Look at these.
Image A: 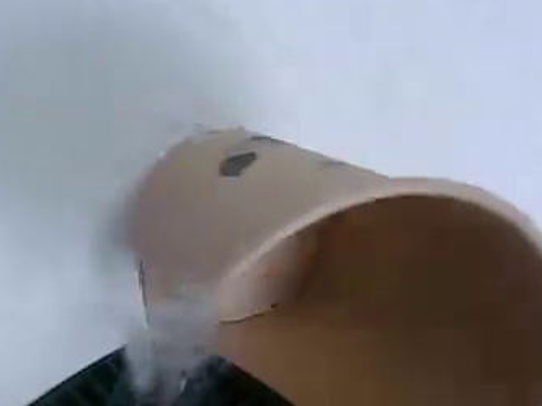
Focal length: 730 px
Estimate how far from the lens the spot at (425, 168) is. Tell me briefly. 219mm from the camera.
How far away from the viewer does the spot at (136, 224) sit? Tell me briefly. 207mm from the camera.
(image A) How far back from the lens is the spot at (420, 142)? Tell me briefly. I'd say 217mm.
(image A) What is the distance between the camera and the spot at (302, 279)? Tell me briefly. 226mm, roughly.
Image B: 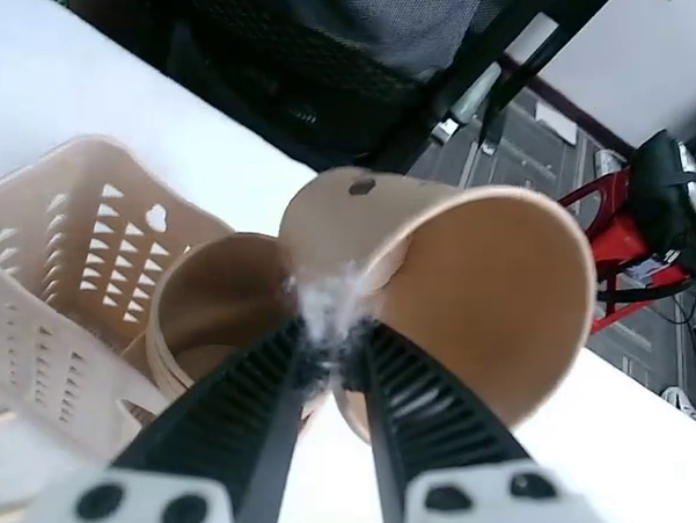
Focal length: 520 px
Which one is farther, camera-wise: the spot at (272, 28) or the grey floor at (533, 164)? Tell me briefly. That would be the grey floor at (533, 164).
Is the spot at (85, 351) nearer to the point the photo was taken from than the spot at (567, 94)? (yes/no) yes
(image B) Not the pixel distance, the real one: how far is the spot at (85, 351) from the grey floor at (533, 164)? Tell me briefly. Just about 1905mm.
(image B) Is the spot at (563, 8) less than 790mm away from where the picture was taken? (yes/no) no
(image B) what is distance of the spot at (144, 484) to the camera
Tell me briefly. Somewhere near 78mm.
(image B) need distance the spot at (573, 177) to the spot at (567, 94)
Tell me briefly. Looks like 331mm.
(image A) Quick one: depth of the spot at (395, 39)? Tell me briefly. It's about 209mm away.
